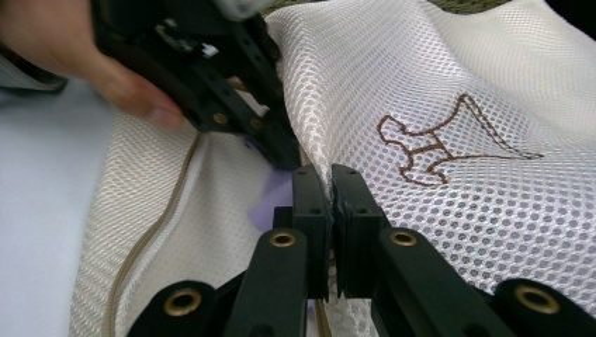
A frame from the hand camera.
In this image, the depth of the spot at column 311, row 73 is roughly 152 millimeters.
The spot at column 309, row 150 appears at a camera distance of 116 millimeters.
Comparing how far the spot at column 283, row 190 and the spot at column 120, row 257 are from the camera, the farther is the spot at column 283, row 190.
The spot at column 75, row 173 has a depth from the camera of 188 millimeters.
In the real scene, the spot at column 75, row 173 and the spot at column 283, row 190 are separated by 130 millimeters, point to point.
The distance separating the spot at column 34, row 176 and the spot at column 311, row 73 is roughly 177 millimeters.
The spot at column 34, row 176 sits 183 millimeters from the camera.
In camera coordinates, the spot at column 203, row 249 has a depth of 173 millimeters.
